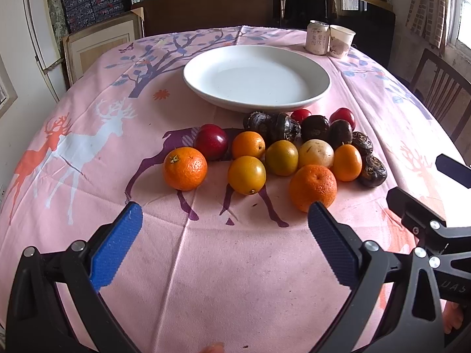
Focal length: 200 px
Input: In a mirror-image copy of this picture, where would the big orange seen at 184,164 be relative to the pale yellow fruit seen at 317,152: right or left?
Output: right
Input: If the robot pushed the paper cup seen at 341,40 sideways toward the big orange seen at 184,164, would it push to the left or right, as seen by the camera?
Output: left
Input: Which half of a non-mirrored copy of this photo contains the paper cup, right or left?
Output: right
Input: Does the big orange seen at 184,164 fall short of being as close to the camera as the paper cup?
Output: no
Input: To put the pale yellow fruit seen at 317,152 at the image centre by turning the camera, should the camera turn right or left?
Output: right
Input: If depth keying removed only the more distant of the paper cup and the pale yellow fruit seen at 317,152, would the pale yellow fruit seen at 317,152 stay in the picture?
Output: yes
